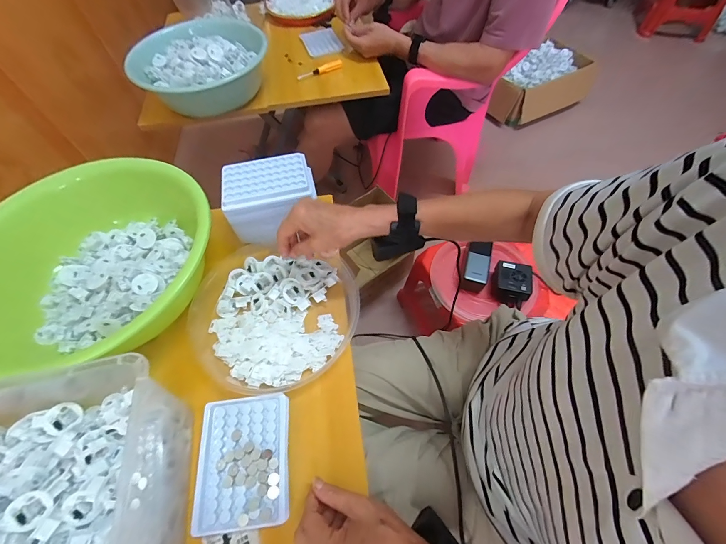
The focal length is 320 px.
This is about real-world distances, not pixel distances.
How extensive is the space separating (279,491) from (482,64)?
0.917m

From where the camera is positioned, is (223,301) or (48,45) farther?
(48,45)

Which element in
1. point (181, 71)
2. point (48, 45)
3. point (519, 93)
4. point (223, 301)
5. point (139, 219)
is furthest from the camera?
point (519, 93)

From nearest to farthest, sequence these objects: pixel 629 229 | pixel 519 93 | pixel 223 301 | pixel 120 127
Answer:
pixel 629 229 < pixel 223 301 < pixel 120 127 < pixel 519 93

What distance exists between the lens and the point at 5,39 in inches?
29.95

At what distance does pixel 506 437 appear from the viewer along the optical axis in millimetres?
324

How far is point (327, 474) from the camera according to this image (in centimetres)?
37.9

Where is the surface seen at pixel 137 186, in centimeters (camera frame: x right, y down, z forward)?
(-36.5, -13.9, 51.6)

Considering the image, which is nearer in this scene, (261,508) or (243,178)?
(261,508)

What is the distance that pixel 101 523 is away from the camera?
1.024ft

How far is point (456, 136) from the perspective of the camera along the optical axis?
3.431 ft

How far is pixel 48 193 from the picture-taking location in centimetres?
46.8

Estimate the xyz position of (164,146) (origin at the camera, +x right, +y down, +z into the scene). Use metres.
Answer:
(-0.713, -0.449, 1.142)

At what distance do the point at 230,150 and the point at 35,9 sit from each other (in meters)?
0.588

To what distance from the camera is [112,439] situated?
344 mm

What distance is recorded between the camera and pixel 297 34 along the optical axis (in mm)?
892

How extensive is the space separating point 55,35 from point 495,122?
1.499 m

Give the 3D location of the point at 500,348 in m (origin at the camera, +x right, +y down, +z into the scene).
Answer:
(0.199, 0.111, 0.462)

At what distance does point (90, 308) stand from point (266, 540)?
399 mm

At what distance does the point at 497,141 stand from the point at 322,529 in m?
1.558

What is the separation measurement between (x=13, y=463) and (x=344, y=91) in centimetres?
85.3

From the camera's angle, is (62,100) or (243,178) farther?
(62,100)

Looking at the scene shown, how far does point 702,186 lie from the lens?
0.597 feet
